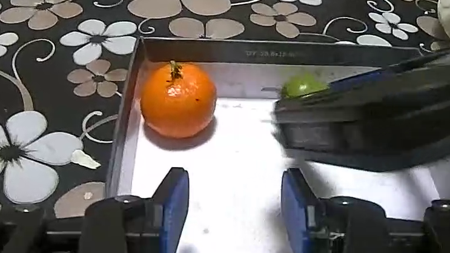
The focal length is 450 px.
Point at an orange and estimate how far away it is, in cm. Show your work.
Location: (177, 101)
Edge pixels: (141, 95), (215, 105)
Apparent size = sqrt((215 - 141)**2 + (105 - 95)**2) = 75 px
Actual size ~ 4.0 cm
Distance from the camera = focal length * actual size / apparent size = 450 * 4.0 / 75 = 24.0 cm
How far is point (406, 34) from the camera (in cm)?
37.7
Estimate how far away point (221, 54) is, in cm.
26.4
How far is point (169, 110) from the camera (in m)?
0.232
